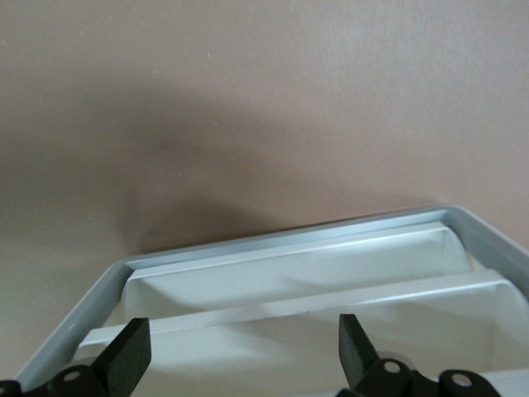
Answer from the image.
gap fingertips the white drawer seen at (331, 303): 4.6 centimetres
